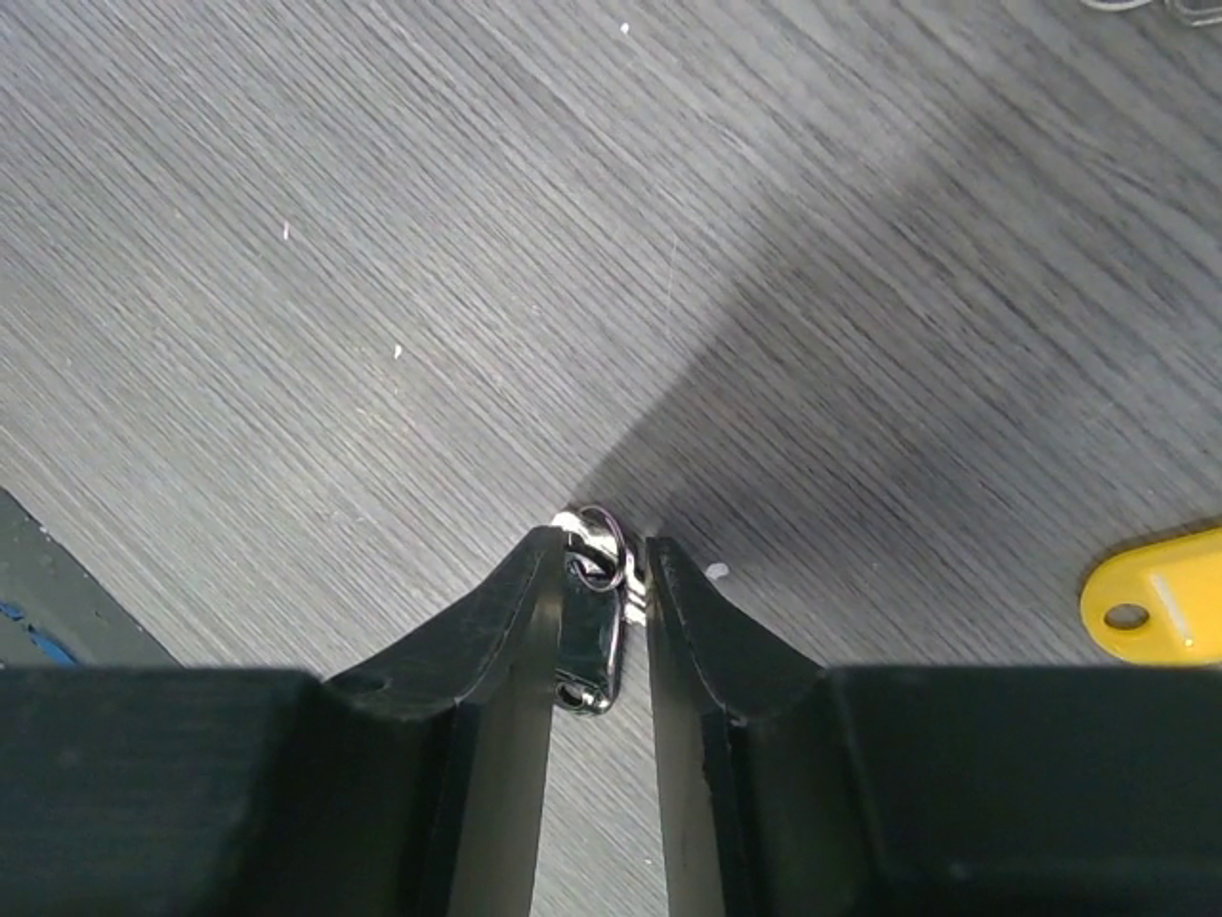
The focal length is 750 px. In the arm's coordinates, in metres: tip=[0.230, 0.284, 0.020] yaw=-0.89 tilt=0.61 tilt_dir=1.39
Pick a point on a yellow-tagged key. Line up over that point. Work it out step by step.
Yellow-tagged key: at (1152, 600)
Where the gripper would land: (607, 539)
Offset right in the picture ≈ 0.092 m
Offset up in the picture ≈ 0.013 m, ignoring height (the point only appears below the landing spot because of the viewpoint)
Picture right, in the arm's axes = (cos(yaw), sin(yaw)) = (cos(-0.89), sin(-0.89)) = (0.629, -0.777)
Picture up, in the arm's axes = (-sin(yaw), cos(yaw)) = (0.777, 0.629)
Move = offset right * picture right + offset up * picture up = 0.092 * (0.629, -0.777) + 0.013 * (0.777, 0.629) = (0.068, -0.063) m
New position = tip + move = (0.230, 0.284) + (0.068, -0.063) = (0.298, 0.221) m
Length of the move = sqrt(0.068^2 + (-0.063)^2) = 0.093 m
Lined up to begin with (within 0.02 m)? 0.093 >= 0.02, so no
